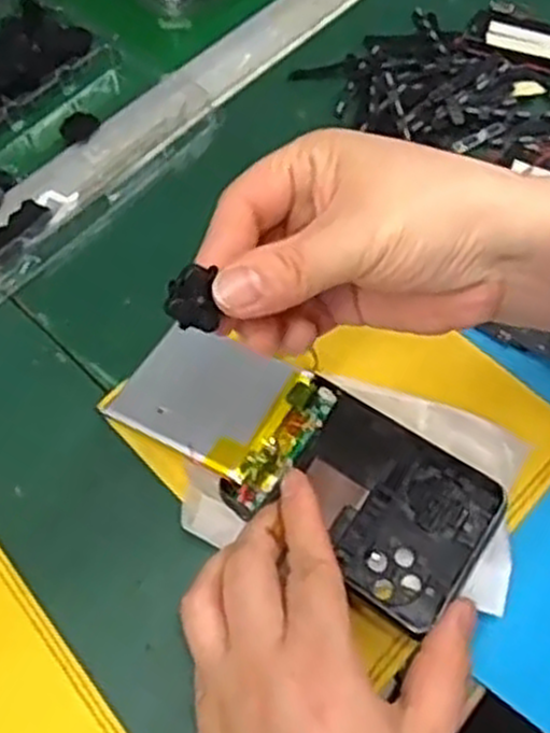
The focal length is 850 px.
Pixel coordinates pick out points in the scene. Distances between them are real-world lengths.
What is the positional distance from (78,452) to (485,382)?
0.638 feet

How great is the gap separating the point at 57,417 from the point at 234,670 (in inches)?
6.04

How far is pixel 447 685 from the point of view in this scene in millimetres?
327

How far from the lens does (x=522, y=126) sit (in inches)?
18.90

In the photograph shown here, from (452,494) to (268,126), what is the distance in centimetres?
23.6

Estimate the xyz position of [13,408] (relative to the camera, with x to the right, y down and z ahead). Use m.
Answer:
(-0.126, 0.019, 0.415)

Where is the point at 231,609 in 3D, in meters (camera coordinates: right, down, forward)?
(-0.016, 0.087, 0.330)

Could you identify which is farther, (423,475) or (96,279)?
(96,279)

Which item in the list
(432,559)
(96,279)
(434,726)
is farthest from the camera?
(96,279)

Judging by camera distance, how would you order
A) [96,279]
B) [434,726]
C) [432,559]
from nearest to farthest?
[434,726] → [432,559] → [96,279]

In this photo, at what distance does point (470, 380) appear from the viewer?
1.342 feet

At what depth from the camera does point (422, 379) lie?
1.337 ft

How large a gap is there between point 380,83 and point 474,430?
21.2cm

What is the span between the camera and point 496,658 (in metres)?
0.36

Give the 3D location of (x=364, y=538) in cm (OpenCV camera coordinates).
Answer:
(3.7, 7.0, 37.5)

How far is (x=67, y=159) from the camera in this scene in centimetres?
48.1

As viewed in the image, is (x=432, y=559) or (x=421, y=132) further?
(x=421, y=132)

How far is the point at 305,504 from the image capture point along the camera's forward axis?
0.35 m

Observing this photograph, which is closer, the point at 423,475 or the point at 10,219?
the point at 423,475

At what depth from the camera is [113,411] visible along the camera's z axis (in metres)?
0.40

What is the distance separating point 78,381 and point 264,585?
0.15 m

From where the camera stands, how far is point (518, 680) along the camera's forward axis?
36.6 centimetres

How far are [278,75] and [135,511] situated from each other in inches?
10.92
